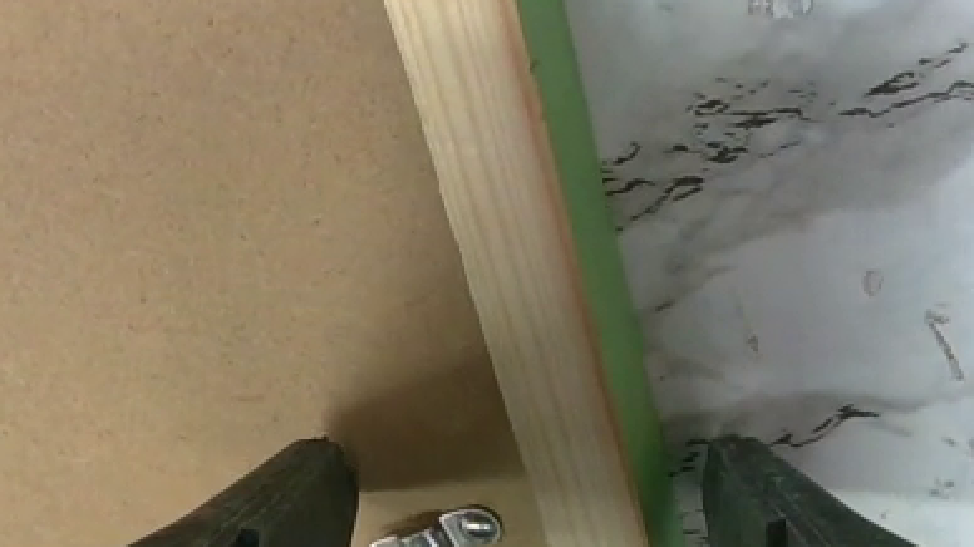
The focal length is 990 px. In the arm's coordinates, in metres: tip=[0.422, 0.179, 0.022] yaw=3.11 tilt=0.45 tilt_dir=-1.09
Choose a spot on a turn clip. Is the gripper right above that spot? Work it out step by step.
Turn clip: pixel (433, 540)
Going straight down, the gripper lands at: (531, 458)
Error right in the picture ≈ -0.015 m
Error up in the picture ≈ -0.017 m
Picture right, in the arm's axes = (cos(yaw), sin(yaw)) = (cos(3.11), sin(3.11)) = (-1.000, 0.032)
Picture up, in the arm's axes = (-sin(yaw), cos(yaw)) = (-0.032, -1.000)
Move = error right * picture right + error up * picture up = -0.015 * (-1.000, 0.032) + (-0.017) * (-0.032, -1.000) = (0.016, 0.017) m
New position = tip + move = (0.422, 0.179) + (0.016, 0.017) = (0.438, 0.196) m
Length of the move = sqrt(0.016^2 + 0.017^2) = 0.023 m
Lined up (within 0.02 m)? 0.023 >= 0.02, so no
